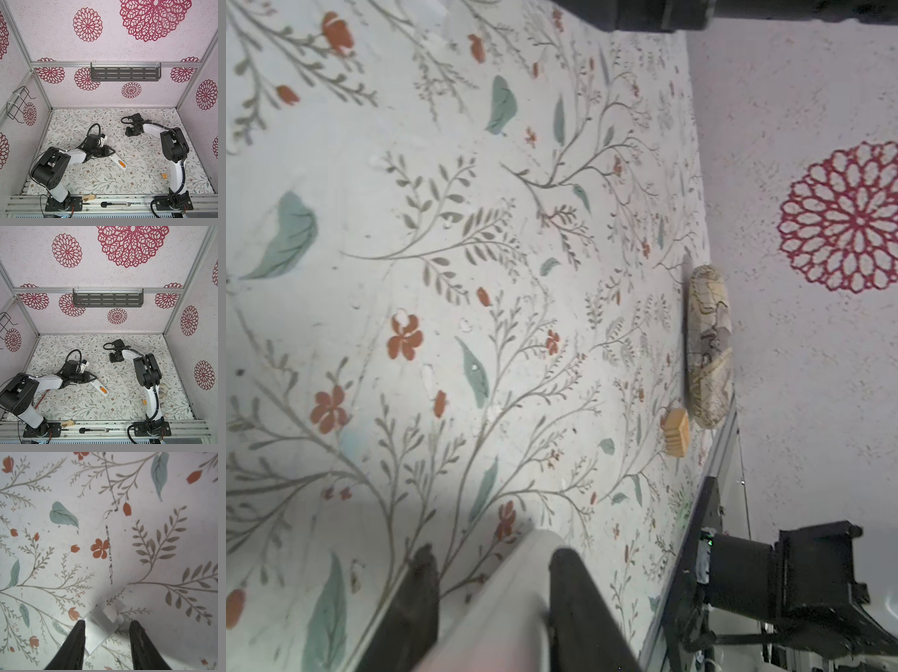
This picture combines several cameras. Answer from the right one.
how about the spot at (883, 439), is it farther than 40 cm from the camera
Yes
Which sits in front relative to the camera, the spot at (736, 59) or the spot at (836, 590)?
The spot at (836, 590)
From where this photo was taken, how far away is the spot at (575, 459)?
25.9 cm
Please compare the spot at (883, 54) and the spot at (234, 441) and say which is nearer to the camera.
The spot at (234, 441)
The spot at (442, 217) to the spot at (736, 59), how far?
57.2 cm
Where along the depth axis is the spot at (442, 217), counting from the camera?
16.8 cm
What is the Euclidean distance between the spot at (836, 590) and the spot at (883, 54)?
52.2 cm
